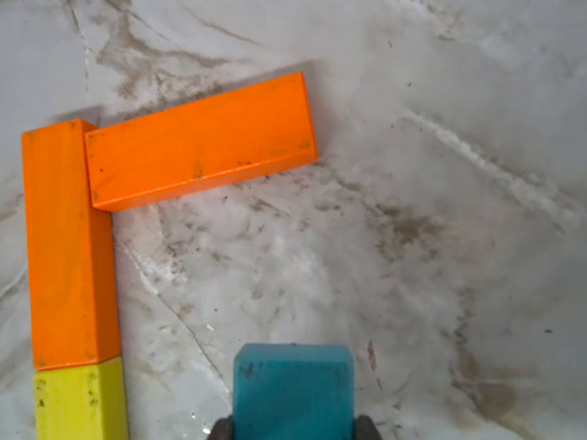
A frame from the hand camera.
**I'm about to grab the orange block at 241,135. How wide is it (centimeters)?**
3.1 cm

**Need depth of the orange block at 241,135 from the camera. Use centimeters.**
13.5 cm

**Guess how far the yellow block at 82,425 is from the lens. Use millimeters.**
136 mm

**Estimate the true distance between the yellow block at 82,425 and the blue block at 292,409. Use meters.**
0.095 m

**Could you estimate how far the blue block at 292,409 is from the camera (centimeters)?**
8.8 cm

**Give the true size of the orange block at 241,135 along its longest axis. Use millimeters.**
88 mm

